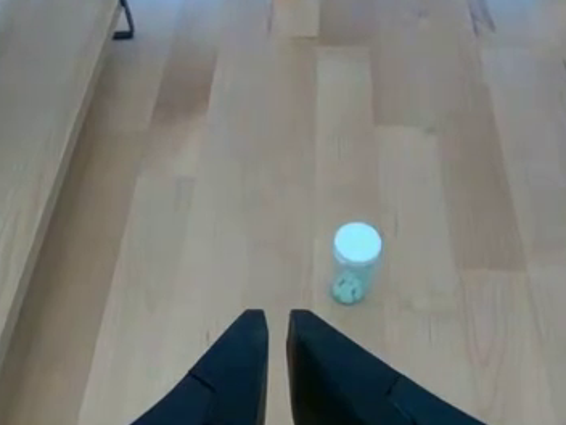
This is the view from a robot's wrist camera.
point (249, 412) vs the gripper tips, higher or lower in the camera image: lower
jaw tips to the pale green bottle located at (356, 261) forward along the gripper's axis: 18 centimeters
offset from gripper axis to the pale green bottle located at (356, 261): 6 centimeters right, 5 centimeters down
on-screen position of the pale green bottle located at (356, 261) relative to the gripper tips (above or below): above
